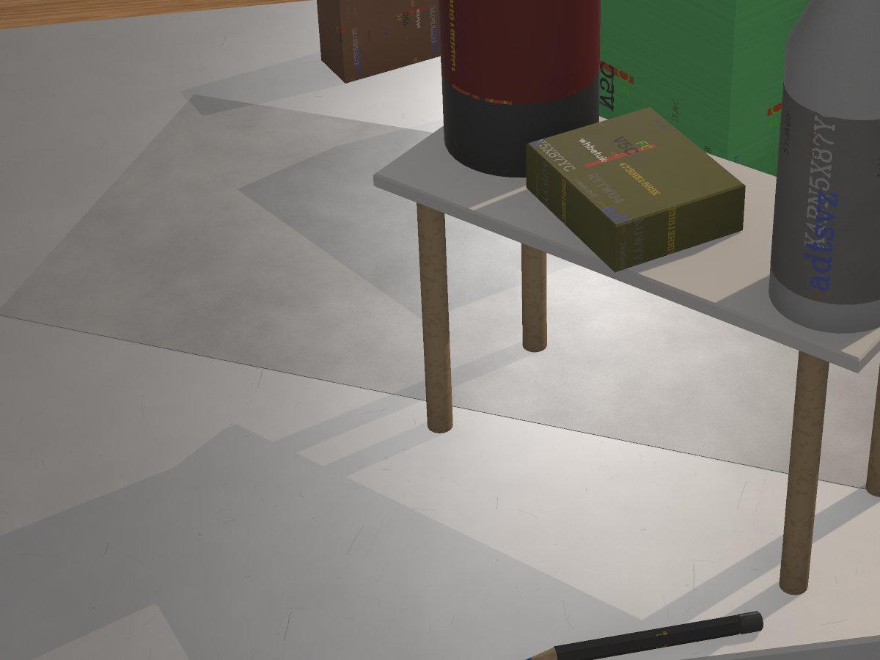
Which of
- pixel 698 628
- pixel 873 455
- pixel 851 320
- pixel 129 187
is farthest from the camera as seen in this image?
pixel 129 187

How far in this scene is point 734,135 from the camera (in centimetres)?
120.7

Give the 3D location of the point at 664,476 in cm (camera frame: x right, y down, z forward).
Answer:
(11.3, 7.3, 104.0)

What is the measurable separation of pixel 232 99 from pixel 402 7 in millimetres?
127

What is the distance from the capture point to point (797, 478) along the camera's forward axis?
0.93m

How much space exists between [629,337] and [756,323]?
24.6cm

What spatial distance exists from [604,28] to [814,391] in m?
0.42

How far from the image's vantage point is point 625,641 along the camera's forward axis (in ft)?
3.07

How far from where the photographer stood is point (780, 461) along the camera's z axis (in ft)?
3.43

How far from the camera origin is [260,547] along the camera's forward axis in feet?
3.31

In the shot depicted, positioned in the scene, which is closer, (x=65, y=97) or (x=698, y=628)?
(x=698, y=628)

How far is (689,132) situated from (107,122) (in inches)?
14.99

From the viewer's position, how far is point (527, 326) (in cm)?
111.8

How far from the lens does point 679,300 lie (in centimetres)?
91.2

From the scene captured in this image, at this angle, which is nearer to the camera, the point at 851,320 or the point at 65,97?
the point at 851,320

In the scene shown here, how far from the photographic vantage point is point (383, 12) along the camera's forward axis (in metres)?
1.36

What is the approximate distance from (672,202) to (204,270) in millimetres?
370

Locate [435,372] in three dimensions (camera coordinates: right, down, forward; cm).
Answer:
(-0.2, 2.1, 105.0)

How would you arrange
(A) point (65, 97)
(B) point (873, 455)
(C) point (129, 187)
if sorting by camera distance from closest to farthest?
(B) point (873, 455) < (C) point (129, 187) < (A) point (65, 97)

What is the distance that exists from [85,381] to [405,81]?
359 mm

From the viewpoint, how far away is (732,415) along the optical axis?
1.08 meters

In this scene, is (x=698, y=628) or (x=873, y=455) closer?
(x=698, y=628)

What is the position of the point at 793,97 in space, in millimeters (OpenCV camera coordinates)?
(142, -93, 833)
